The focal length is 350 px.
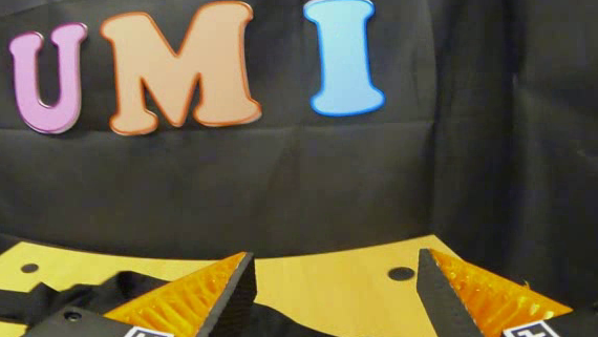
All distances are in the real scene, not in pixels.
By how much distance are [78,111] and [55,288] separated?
18.72 inches

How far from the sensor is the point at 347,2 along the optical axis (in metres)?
0.695

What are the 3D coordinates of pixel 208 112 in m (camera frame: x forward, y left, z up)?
(0.732, 0.200, 0.135)

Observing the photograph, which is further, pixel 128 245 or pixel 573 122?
pixel 128 245

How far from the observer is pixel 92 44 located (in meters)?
0.680

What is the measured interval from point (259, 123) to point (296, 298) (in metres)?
0.417

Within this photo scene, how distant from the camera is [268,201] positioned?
2.547ft

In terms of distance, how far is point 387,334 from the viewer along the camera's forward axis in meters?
0.454

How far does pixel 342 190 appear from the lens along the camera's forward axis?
777mm

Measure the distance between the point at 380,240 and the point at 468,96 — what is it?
0.451 m

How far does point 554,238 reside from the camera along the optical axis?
656 mm

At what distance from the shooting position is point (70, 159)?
2.407ft

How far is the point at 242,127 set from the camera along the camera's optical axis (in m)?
0.743

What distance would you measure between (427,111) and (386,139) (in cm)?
12.1

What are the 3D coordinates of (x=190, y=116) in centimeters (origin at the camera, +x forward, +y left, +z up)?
(73.2, 24.2, 12.8)

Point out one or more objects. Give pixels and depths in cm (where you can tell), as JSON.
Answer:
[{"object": "garment", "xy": [82, 297]}, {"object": "yellow table", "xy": [334, 293], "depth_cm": 58.5}]

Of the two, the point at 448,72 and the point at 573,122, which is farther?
the point at 448,72
